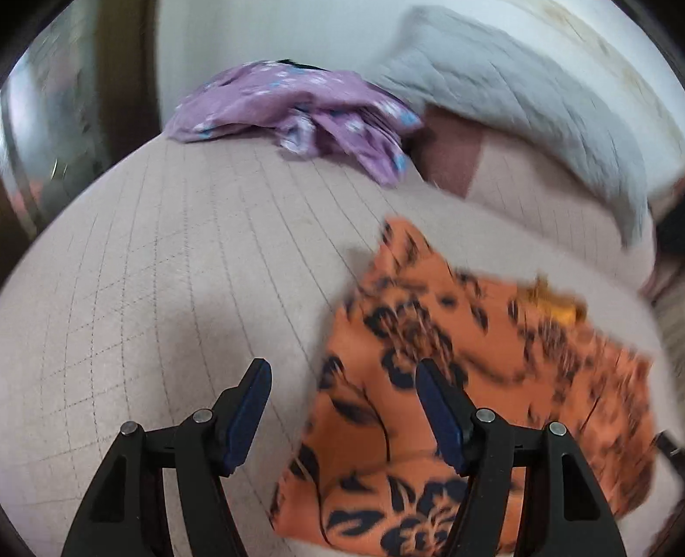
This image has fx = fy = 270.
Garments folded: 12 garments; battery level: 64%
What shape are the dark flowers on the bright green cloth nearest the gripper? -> The cloth with dark flowers nearest the gripper is orange, not green.
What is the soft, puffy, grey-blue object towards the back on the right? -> A pillow or cushion
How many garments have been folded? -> 12 garments
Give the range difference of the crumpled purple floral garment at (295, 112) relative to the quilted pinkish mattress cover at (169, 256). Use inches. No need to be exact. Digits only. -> 4
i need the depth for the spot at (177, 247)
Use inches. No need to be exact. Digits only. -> 9
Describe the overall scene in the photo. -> A pale quilted surface, like a bed, has an orange cloth with dark flowers spread across the front and a crumpled purple cloth further back. Soft cushions lie behind them, and black gripper fingers reach in from the bottom edge.
